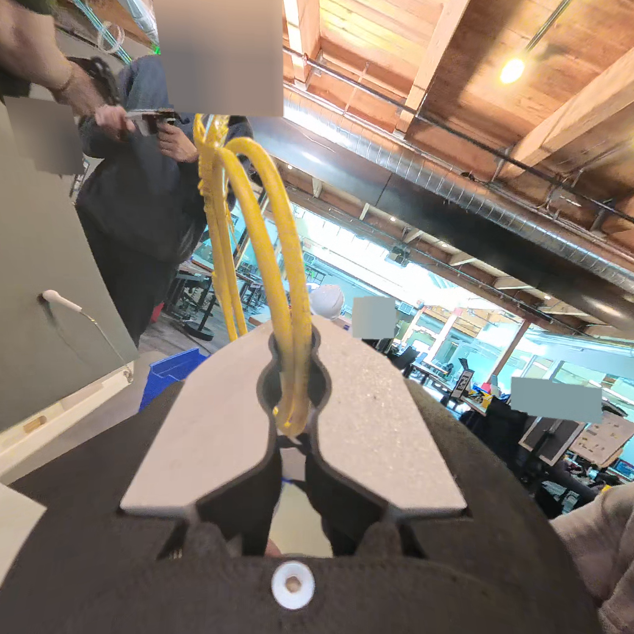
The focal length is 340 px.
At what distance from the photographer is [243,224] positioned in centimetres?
431.5

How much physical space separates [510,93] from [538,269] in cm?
204.3

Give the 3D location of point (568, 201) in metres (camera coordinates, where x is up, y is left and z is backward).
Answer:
(1.231, -2.746, -4.125)

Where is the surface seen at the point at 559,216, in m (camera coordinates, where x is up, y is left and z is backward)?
(1.124, -2.792, -4.316)

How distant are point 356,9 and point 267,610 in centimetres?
432.6

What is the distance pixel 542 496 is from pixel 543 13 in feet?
11.009

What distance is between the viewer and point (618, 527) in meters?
0.368

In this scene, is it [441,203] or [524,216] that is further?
[441,203]

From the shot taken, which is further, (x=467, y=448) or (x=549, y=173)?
(x=549, y=173)

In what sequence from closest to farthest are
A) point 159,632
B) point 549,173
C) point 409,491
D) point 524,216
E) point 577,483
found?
point 159,632 < point 409,491 < point 577,483 < point 524,216 < point 549,173

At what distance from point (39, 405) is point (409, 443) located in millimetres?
242

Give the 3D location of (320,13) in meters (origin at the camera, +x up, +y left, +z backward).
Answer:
(2.877, -0.004, -3.604)

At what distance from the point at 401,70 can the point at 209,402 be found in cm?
458.3

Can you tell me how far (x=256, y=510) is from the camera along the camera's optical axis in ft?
0.221

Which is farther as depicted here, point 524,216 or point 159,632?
point 524,216

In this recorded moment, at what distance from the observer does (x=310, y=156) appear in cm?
446.9

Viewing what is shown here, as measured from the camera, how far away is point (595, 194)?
164.90 inches

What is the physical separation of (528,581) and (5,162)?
0.403 meters

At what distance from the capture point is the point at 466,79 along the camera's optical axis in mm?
3536

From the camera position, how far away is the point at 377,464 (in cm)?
6.9

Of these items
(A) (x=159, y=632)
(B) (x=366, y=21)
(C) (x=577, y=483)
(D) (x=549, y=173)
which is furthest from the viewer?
(D) (x=549, y=173)

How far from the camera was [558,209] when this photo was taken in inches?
167.61

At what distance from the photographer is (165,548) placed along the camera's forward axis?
0.171 ft
